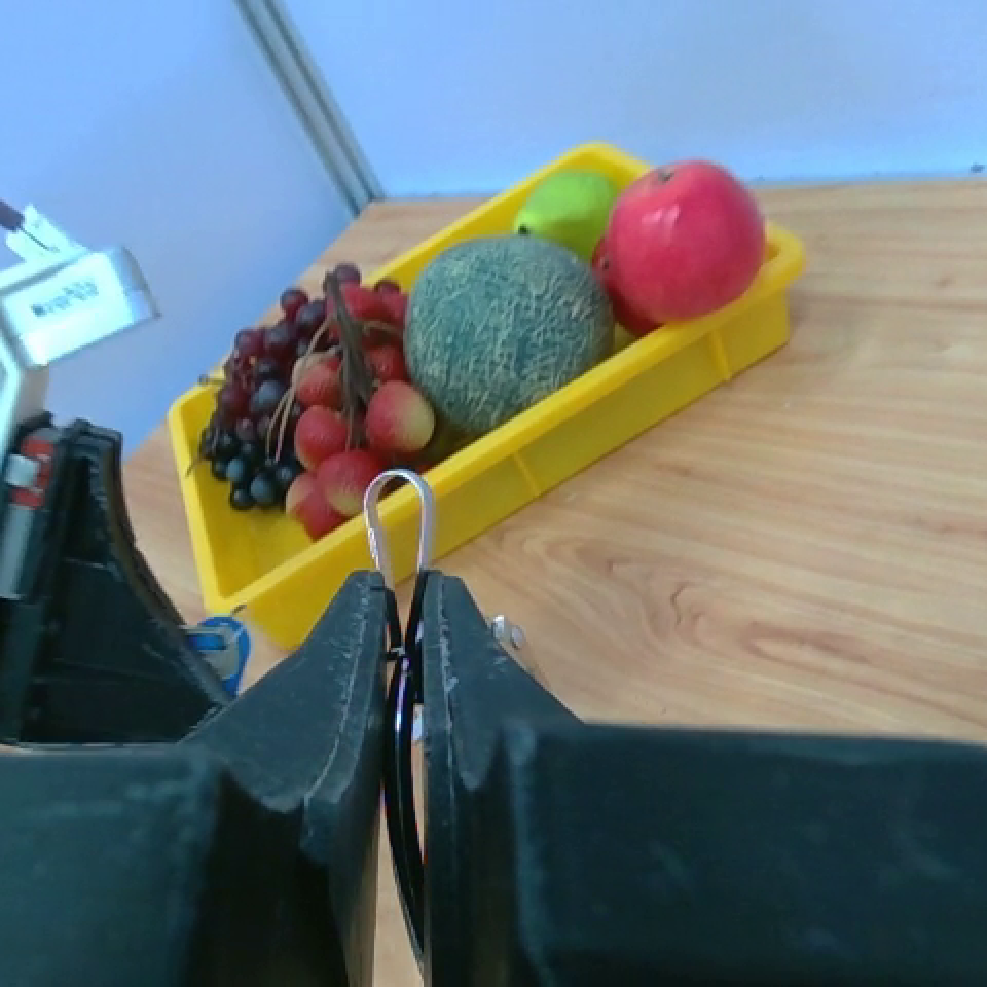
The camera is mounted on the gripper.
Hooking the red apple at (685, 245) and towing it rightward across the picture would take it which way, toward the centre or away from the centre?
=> away from the centre
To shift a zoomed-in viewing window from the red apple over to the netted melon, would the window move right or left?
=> left
